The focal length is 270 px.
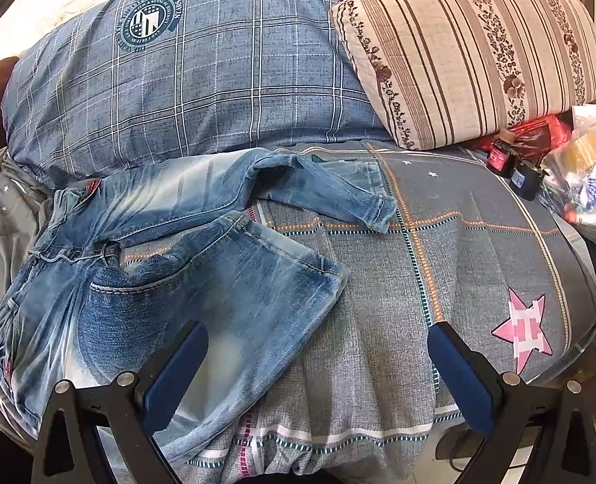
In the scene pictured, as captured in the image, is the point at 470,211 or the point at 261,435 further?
the point at 470,211

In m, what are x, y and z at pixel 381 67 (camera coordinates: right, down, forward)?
(0.118, -0.258, 0.314)

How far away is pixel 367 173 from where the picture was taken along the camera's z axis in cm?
36.1

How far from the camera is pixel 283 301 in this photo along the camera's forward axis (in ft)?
0.68

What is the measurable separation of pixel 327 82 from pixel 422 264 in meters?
0.37

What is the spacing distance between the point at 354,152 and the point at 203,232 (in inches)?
11.12

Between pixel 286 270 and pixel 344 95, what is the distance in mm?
373

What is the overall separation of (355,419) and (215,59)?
55.1cm

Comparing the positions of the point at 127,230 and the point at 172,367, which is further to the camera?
the point at 127,230

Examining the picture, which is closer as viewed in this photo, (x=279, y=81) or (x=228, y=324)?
(x=228, y=324)

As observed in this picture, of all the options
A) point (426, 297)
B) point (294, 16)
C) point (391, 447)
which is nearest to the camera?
point (391, 447)

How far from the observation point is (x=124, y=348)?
0.12 m

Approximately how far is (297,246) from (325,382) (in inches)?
4.92

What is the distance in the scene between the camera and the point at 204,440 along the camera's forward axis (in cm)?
13.4

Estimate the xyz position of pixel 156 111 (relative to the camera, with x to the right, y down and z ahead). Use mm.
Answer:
(-276, -248, 410)

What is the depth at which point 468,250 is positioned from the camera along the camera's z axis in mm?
253

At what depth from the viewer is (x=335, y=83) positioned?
42.2 cm

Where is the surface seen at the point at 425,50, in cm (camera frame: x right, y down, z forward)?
(18.5, -28.8, 28.3)

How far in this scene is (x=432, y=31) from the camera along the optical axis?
0.858ft

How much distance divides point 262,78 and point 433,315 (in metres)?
0.46

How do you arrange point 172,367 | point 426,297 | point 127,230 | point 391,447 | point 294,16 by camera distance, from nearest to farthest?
1. point 172,367
2. point 391,447
3. point 426,297
4. point 127,230
5. point 294,16

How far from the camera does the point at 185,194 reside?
34.0 centimetres

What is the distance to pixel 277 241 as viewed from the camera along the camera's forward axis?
259 millimetres
